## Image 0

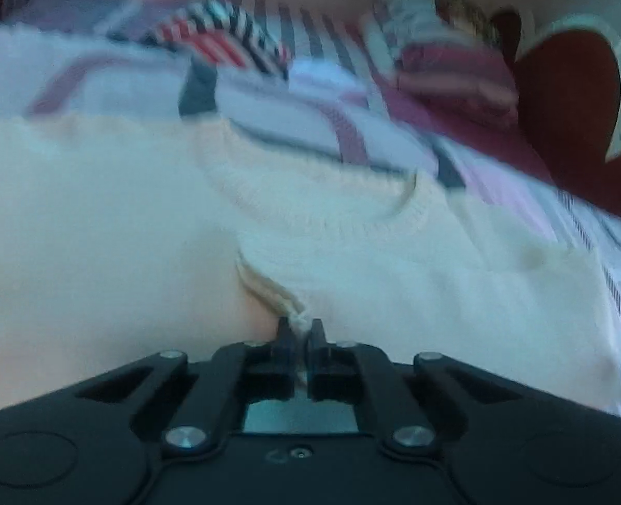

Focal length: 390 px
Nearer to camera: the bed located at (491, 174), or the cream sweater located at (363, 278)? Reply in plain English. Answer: For the bed located at (491, 174) versus the cream sweater located at (363, 278), closer to the camera is the cream sweater.
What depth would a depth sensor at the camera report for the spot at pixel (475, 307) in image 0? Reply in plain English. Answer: Seen from the camera, the spot at pixel (475, 307) in image 0 lies at a depth of 22.1 centimeters.
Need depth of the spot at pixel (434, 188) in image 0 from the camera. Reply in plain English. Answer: Relative to the camera, the spot at pixel (434, 188) in image 0 sits at a depth of 28.5 centimeters.
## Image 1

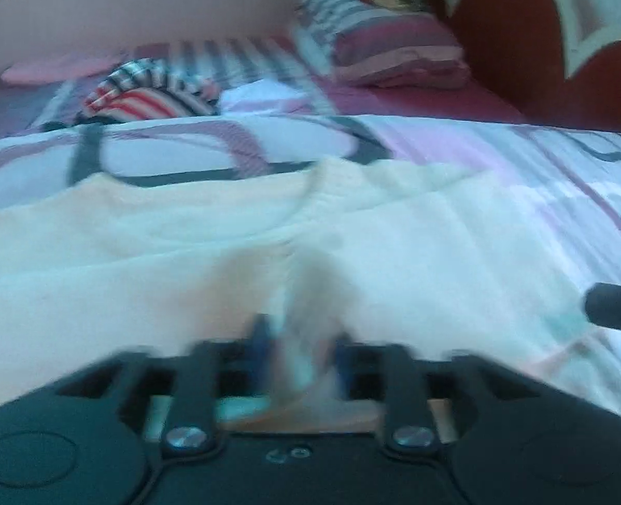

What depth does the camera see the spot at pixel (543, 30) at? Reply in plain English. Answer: From the viewpoint of this photo, the spot at pixel (543, 30) is 94.5 centimeters away.
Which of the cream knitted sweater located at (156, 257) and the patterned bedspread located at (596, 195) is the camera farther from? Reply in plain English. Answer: Between the cream knitted sweater located at (156, 257) and the patterned bedspread located at (596, 195), the object deeper in the scene is the patterned bedspread.
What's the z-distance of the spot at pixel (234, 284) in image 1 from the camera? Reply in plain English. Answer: Measured from the camera, the spot at pixel (234, 284) in image 1 is 17.2 centimeters away.
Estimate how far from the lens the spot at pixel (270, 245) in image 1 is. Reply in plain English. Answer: The scene depth at the spot at pixel (270, 245) in image 1 is 18.6 centimeters.
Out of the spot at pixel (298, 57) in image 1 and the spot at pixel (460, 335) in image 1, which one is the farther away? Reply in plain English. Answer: Of the spot at pixel (298, 57) in image 1 and the spot at pixel (460, 335) in image 1, the one with the larger depth is the spot at pixel (298, 57) in image 1.
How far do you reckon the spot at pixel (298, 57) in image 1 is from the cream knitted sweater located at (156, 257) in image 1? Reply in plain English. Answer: The actual distance between the spot at pixel (298, 57) in image 1 and the cream knitted sweater located at (156, 257) in image 1 is close to 136.7 centimeters.
